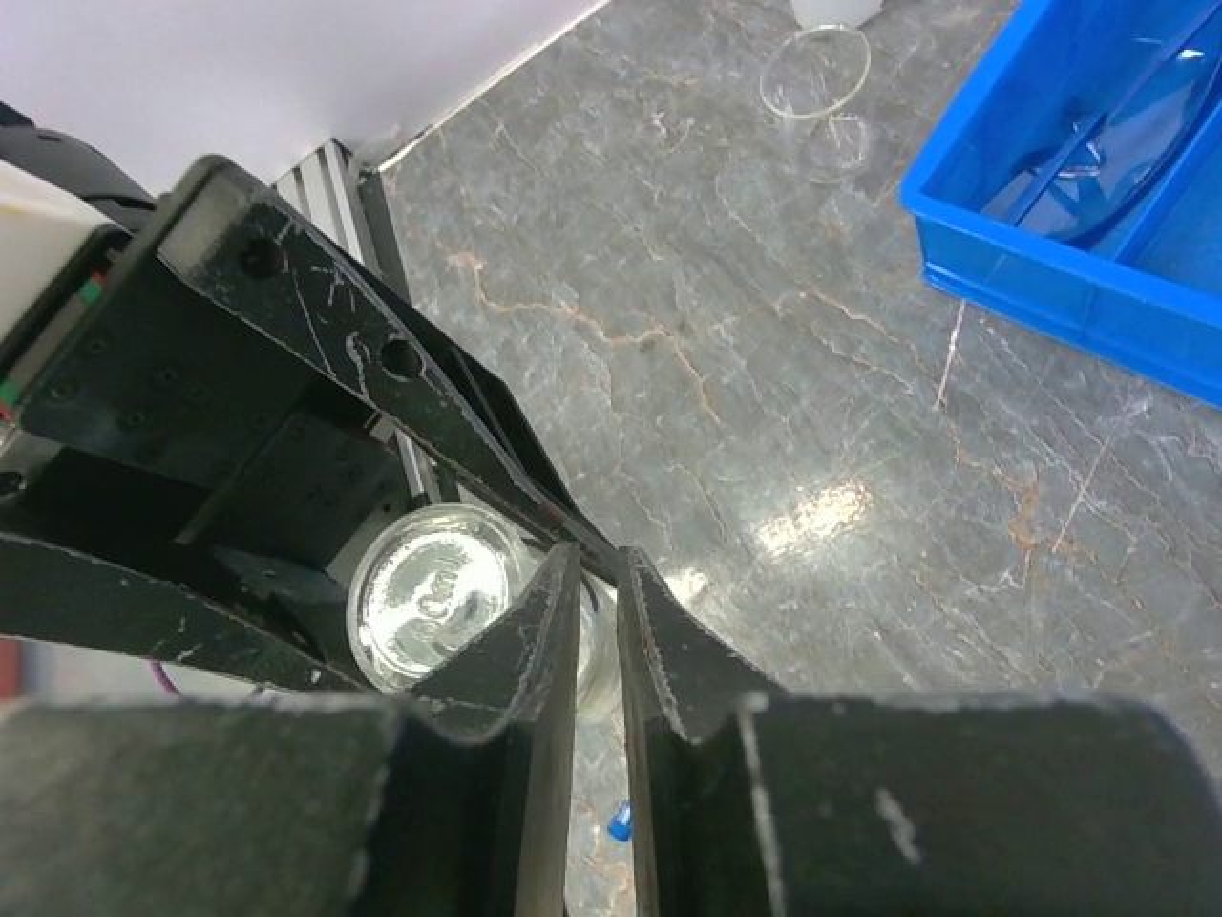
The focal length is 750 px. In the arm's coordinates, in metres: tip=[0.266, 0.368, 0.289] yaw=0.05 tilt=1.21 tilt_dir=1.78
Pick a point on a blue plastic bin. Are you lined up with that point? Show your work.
Blue plastic bin: pixel (1135, 297)
Spot straight below the gripper: (597, 564)
Error right in the picture ≈ 0.147 m
Error up in the picture ≈ 0.120 m
Picture right, in the arm's axes = (cos(yaw), sin(yaw)) = (cos(0.05), sin(0.05)) = (0.999, 0.050)
Picture up, in the arm's axes = (-sin(yaw), cos(yaw)) = (-0.050, 0.999)
Move = error right · picture right + error up · picture up = 0.147 · (0.999, 0.050) + 0.120 · (-0.050, 0.999) = (0.141, 0.127) m
Goal = tip + move = (0.266, 0.368) + (0.141, 0.127) = (0.407, 0.495) m
Length of the move = √(0.141² + 0.127²) = 0.190 m
Lined up (within 0.02 m)? 0.190 ≥ 0.02, so no
